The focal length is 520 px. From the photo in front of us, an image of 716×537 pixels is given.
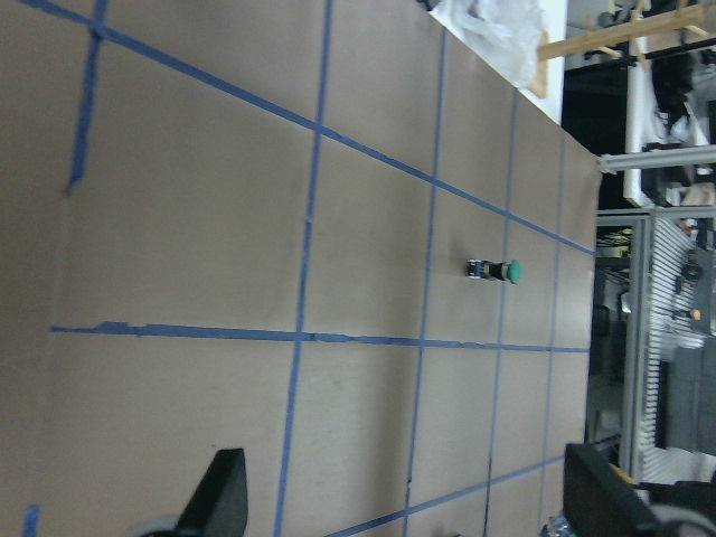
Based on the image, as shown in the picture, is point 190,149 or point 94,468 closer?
point 94,468

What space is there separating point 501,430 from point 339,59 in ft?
2.18

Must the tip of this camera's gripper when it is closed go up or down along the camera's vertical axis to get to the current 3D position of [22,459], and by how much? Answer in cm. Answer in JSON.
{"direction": "down", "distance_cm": 7.9}

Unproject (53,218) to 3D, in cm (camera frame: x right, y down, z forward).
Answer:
(-22.7, -3.6, 37.9)

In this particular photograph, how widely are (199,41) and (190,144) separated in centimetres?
9.8

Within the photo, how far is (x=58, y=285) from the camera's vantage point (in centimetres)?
38.5

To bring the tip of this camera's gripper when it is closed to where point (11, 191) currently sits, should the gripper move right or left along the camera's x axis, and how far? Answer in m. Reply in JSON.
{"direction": "left", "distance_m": 0.253}

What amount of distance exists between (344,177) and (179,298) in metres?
0.26

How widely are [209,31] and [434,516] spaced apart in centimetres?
72.1

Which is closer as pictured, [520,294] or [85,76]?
[85,76]

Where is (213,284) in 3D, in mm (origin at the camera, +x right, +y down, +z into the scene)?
(-145, 17, 503)

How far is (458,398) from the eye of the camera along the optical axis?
2.705 ft

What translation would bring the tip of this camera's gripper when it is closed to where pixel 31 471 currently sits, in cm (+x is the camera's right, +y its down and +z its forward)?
(-25.3, 9.0, 21.5)

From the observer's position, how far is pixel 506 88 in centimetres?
88.1

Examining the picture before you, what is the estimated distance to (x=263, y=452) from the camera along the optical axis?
1.815ft

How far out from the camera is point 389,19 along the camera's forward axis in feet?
2.25

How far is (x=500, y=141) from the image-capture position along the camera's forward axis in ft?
2.88

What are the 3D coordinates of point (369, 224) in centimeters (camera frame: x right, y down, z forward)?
(0.9, -5.7, 67.7)

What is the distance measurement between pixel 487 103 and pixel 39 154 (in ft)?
2.22

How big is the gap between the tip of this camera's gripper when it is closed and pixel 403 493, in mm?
636

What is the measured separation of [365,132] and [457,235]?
24.1 cm

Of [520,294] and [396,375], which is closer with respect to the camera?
[396,375]

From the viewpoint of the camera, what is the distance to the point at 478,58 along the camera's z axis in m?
0.83

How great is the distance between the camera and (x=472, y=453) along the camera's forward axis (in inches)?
33.67

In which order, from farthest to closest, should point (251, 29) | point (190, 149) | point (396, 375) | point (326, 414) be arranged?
1. point (396, 375)
2. point (326, 414)
3. point (251, 29)
4. point (190, 149)

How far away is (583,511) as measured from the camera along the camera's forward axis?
0.430 feet

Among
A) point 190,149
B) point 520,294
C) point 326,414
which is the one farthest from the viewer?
point 520,294
